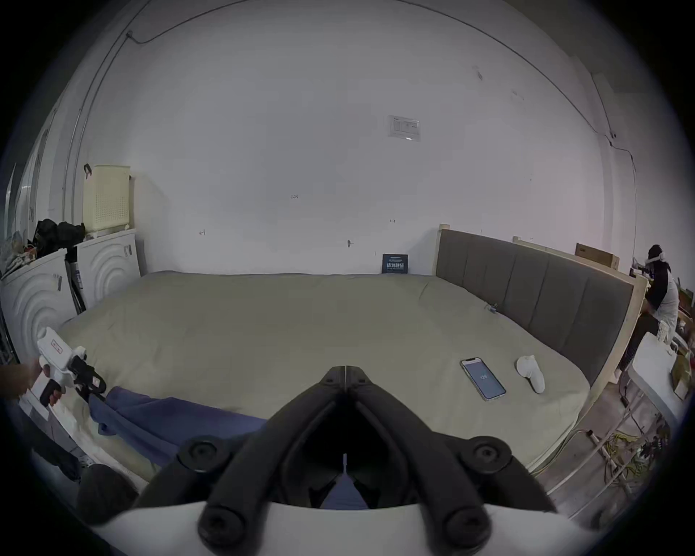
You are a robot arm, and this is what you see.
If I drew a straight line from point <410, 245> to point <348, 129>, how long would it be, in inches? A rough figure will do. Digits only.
34

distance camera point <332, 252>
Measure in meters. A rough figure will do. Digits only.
1.26

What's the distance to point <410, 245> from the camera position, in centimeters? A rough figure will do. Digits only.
131

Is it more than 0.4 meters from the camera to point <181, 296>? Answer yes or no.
yes

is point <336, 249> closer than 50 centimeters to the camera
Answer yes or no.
no

